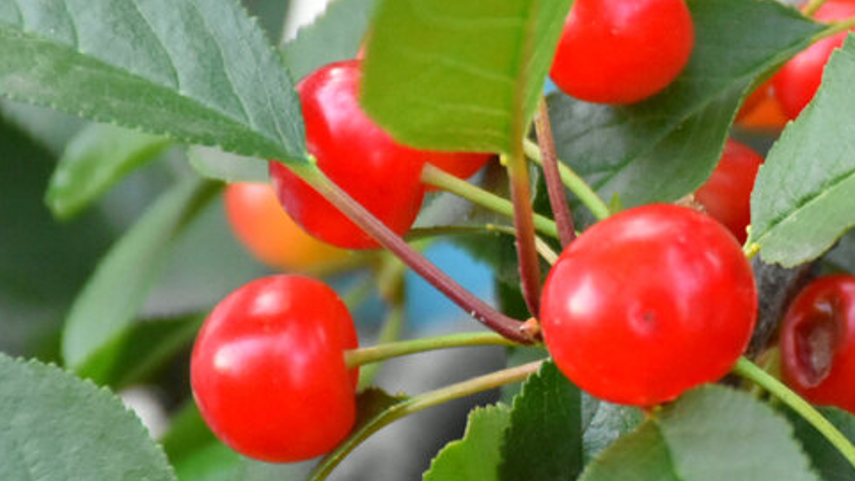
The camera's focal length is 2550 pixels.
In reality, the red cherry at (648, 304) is 18 mm wide.
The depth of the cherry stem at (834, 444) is 245 mm.
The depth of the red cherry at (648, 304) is 209 mm.
